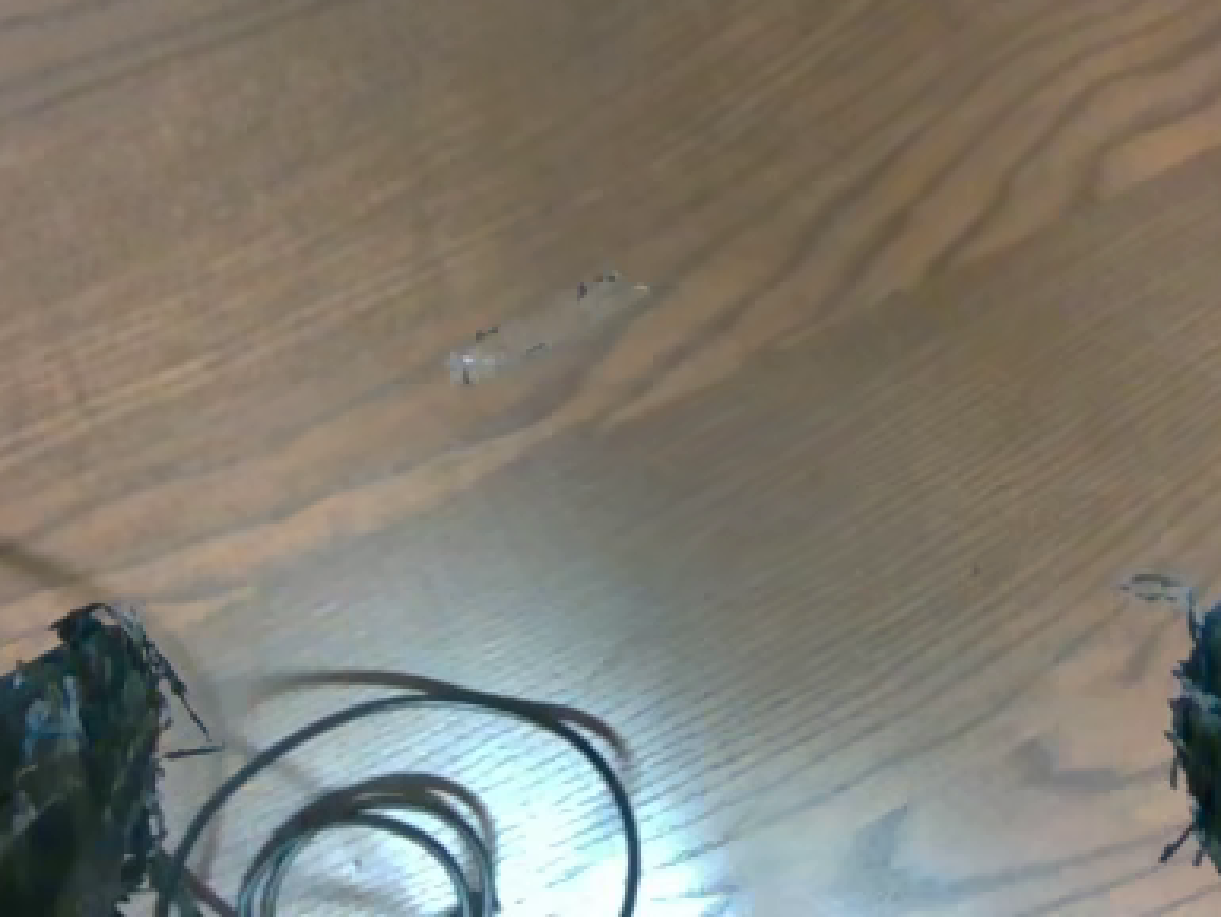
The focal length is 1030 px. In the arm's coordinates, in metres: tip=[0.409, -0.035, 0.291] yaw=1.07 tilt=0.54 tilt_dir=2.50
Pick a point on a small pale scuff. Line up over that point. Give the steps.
Small pale scuff: pixel (543, 328)
Where the gripper would land: (579, 517)
Error right in the picture ≈ -0.014 m
Error up in the picture ≈ 0.072 m
Picture right, in the arm's axes = (cos(yaw), sin(yaw)) = (cos(1.07), sin(1.07)) = (0.480, 0.877)
Picture up, in the arm's axes = (-sin(yaw), cos(yaw)) = (-0.877, 0.480)
Move = error right × picture right + error up × picture up = -0.014 × (0.480, 0.877) + 0.072 × (-0.877, 0.480) = (-0.070, 0.022) m
Goal = tip + move = (0.409, -0.035) + (-0.070, 0.022) = (0.339, -0.013) m
Distance to move = √((-0.070)² + 0.022²) = 0.073 m
Lined up before the move (within 0.02 m)? 0.073 ≥ 0.02, so no
